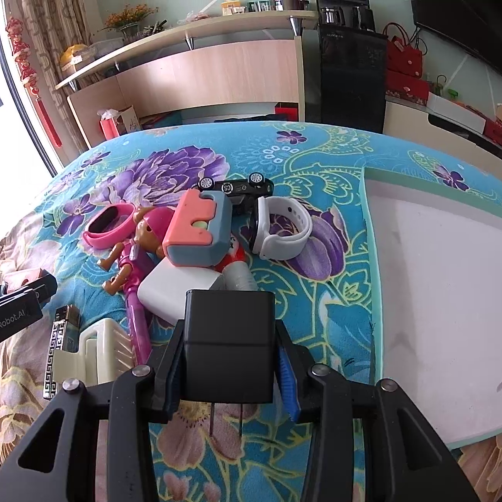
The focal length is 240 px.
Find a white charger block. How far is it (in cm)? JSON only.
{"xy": [163, 290], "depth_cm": 14.1}
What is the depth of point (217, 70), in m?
1.015
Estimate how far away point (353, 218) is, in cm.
19.0
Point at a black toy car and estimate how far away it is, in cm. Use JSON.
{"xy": [242, 192], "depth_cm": 19.3}
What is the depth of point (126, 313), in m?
0.162
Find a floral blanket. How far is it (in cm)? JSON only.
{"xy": [313, 163], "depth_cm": 24.4}
